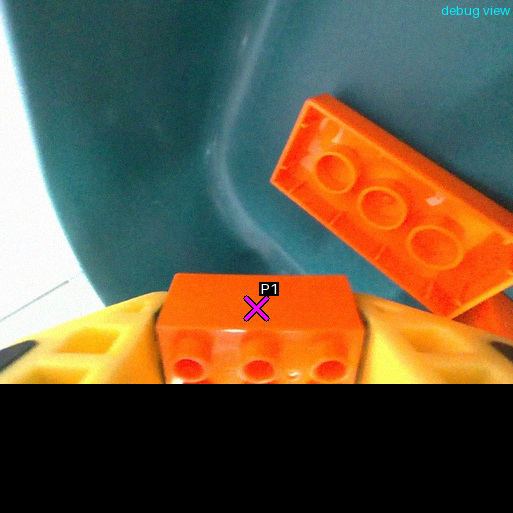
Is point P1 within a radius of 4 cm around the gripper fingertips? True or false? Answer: true
